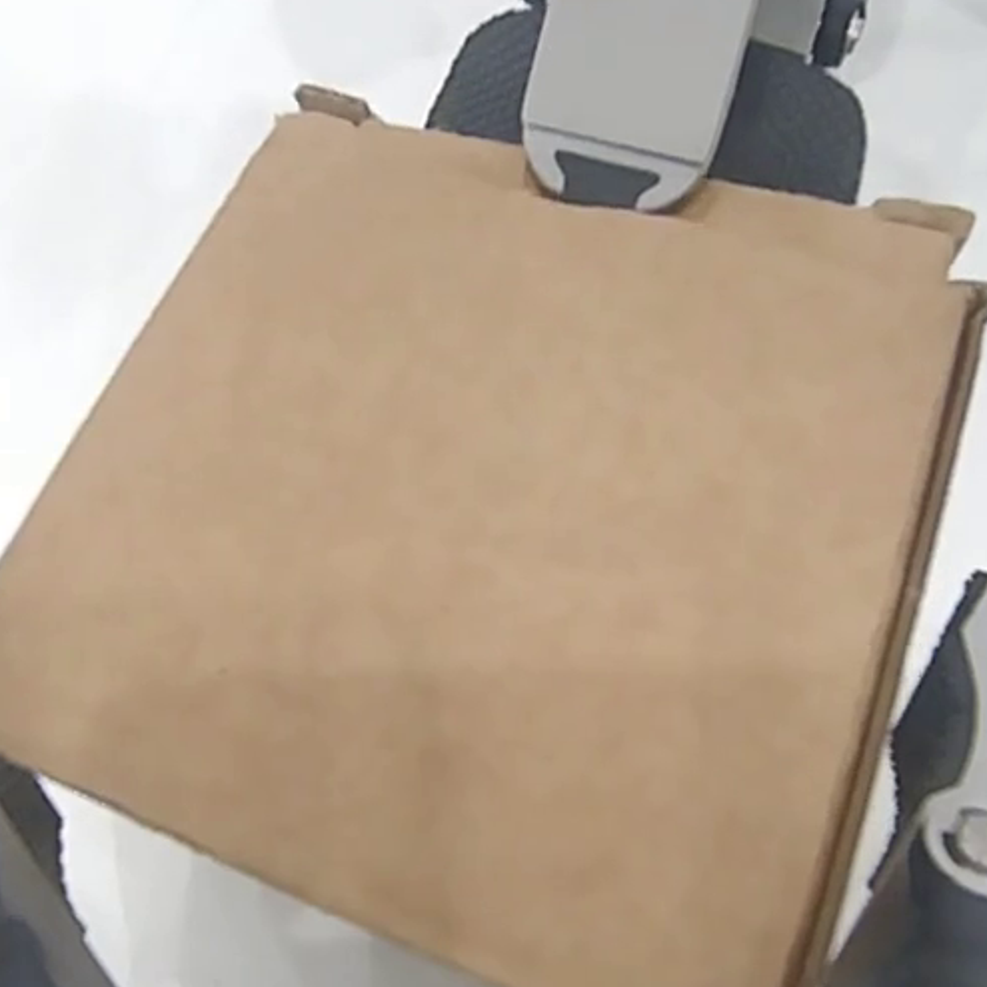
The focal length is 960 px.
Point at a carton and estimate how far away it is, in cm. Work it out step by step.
Pixel: (484, 626)
Edge pixels: (74, 437), (902, 658)
Size in the image = √((902 − 74)² + (658 − 437)²) = 857 px
Real size ≈ 8.3 cm
Depth = focal length × real size / size in the image = 960 × 8.3 / 857 = 9.3 cm
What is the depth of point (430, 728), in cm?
8.3
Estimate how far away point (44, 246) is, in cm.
21.5
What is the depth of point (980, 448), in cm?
17.3
